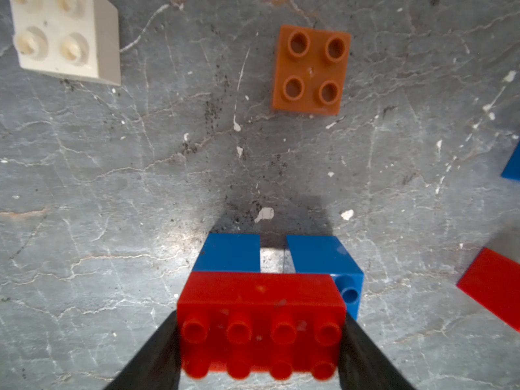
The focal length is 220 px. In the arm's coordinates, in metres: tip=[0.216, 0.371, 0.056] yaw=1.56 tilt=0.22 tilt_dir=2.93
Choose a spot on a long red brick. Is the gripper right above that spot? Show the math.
Long red brick: at (260, 318)
Going straight down, the gripper lands at: (263, 321)
Offset right in the image ≈ -0.002 m
Offset up in the image ≈ 0.010 m
Image right, in the arm's axes = (cos(yaw), sin(yaw)) = (cos(1.56), sin(1.56)) = (0.011, 1.000)
Image up, in the arm's axes = (-sin(yaw), cos(yaw)) = (-1.000, 0.011)
Move = offset right * image right + offset up * image up = -0.002 * (0.011, 1.000) + 0.010 * (-1.000, 0.011) = (-0.010, -0.002) m
New position = tip + move = (0.216, 0.371) + (-0.010, -0.002) = (0.206, 0.369) m
Distance to move = sqrt((-0.010)^2 + (-0.002)^2) = 0.010 m
Lined up (within 0.02 m)? 0.010 < 0.02, so yes
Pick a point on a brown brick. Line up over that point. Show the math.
Brown brick: at (311, 69)
Going straight down, the gripper lands at: (263, 321)
Offset right in the image ≈ 0.023 m
Offset up in the image ≈ 0.099 m
Image right, in the arm's axes = (cos(yaw), sin(yaw)) = (cos(1.56), sin(1.56)) = (0.011, 1.000)
Image up, in the arm's axes = (-sin(yaw), cos(yaw)) = (-1.000, 0.011)
Move = offset right * image right + offset up * image up = 0.023 * (0.011, 1.000) + 0.099 * (-1.000, 0.011) = (-0.099, 0.024) m
New position = tip + move = (0.216, 0.371) + (-0.099, 0.024) = (0.117, 0.395) m
Distance to move = sqrt((-0.099)^2 + 0.024^2) = 0.102 m
Lined up before moving (within 0.02 m)? 0.102 >= 0.02, so no
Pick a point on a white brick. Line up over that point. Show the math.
White brick: at (62, 40)
Going straight down, the gripper lands at: (263, 321)
Offset right in the image ≈ -0.082 m
Offset up in the image ≈ 0.107 m
Image right, in the arm's axes = (cos(yaw), sin(yaw)) = (cos(1.56), sin(1.56)) = (0.011, 1.000)
Image up, in the arm's axes = (-sin(yaw), cos(yaw)) = (-1.000, 0.011)
Move = offset right * image right + offset up * image up = -0.082 * (0.011, 1.000) + 0.107 * (-1.000, 0.011) = (-0.108, -0.081) m
New position = tip + move = (0.216, 0.371) + (-0.108, -0.081) = (0.108, 0.290) m
Distance to move = sqrt((-0.108)^2 + (-0.081)^2) = 0.135 m
Lined up before moving (within 0.02 m)? 0.135 >= 0.02, so no
